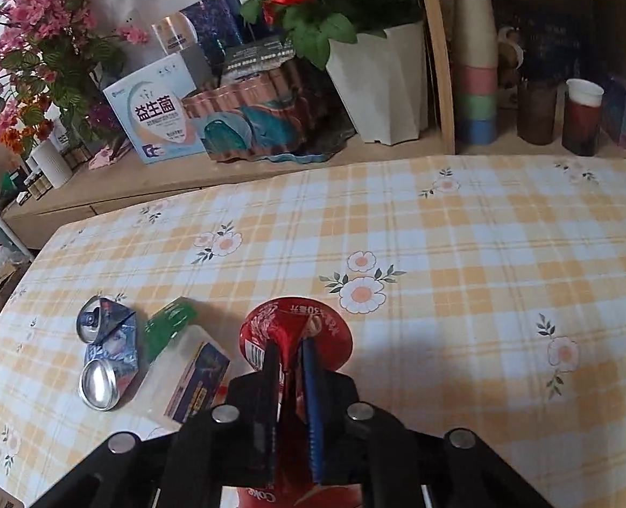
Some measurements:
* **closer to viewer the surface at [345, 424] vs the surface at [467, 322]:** surface at [345, 424]
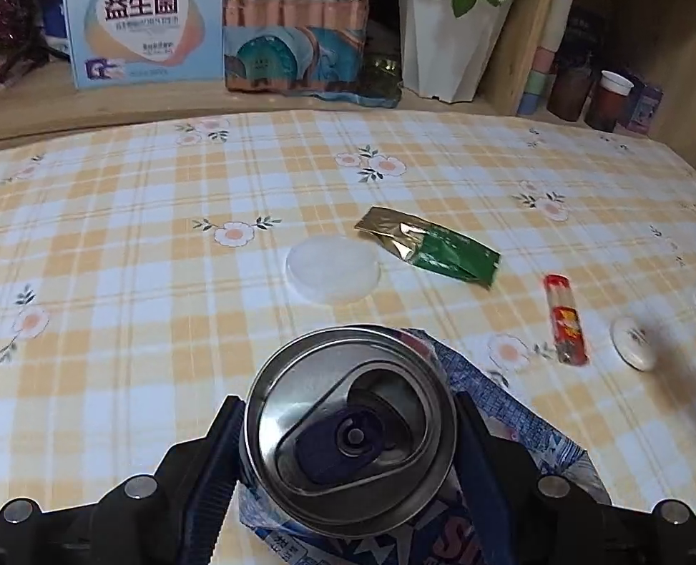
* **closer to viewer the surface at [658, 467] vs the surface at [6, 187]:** surface at [658, 467]
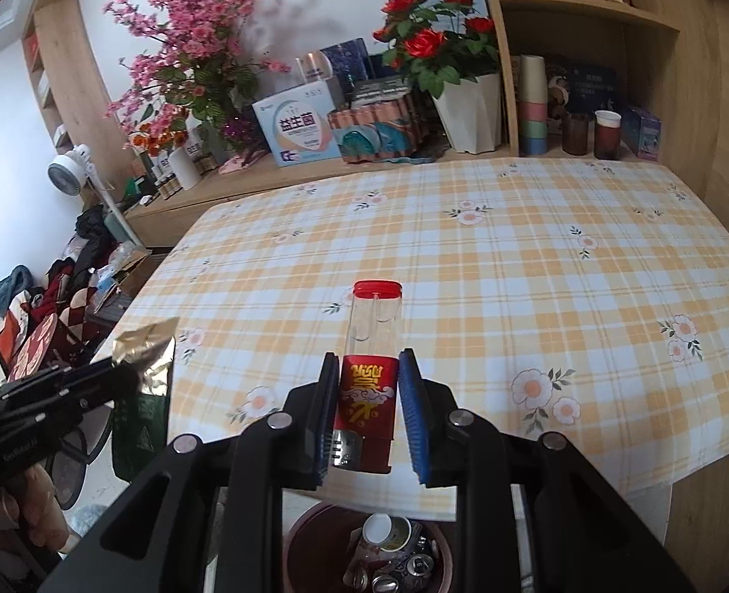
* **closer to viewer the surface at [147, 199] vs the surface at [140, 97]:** surface at [140, 97]
